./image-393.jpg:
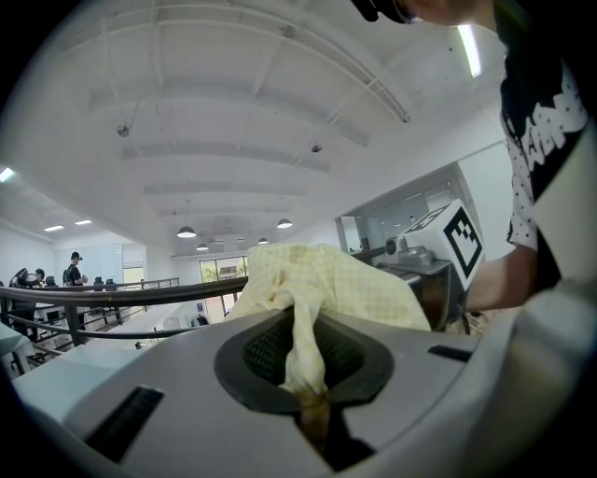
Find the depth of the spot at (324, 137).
About 313 centimetres.
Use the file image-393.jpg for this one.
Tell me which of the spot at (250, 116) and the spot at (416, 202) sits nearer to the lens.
The spot at (250, 116).
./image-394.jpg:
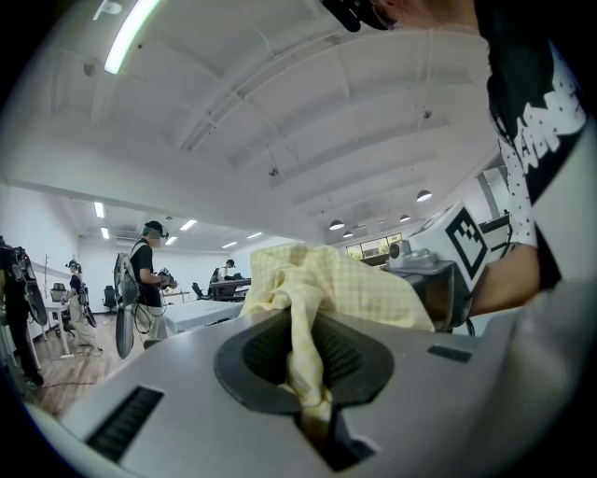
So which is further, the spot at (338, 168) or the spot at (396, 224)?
The spot at (396, 224).
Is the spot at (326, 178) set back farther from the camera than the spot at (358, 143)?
Yes.
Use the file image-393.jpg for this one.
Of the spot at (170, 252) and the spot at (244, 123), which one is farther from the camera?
The spot at (170, 252).
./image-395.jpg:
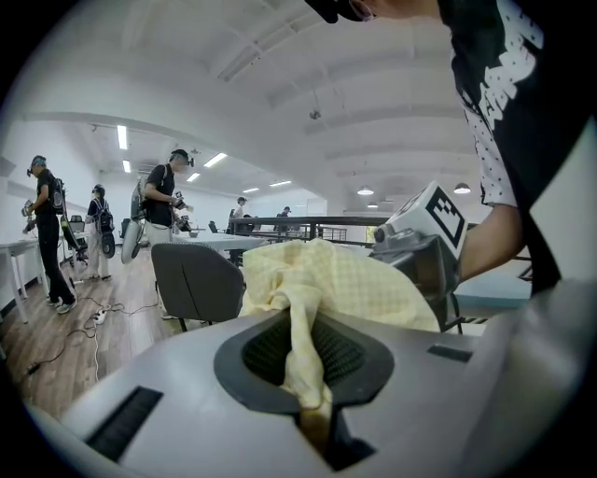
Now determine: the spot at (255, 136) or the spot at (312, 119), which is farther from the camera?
The spot at (312, 119).
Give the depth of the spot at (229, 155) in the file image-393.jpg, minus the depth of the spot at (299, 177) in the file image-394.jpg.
-156 centimetres.
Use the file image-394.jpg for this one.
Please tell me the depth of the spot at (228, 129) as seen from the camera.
About 220 centimetres.
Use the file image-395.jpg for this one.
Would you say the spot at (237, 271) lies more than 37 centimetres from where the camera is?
Yes.
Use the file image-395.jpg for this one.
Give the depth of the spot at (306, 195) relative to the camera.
About 618 centimetres.
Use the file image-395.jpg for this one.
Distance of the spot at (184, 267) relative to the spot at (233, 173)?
About 642 centimetres.
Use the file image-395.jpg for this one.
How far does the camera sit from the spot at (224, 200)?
About 602 centimetres.
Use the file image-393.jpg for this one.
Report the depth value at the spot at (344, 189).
About 435 centimetres.
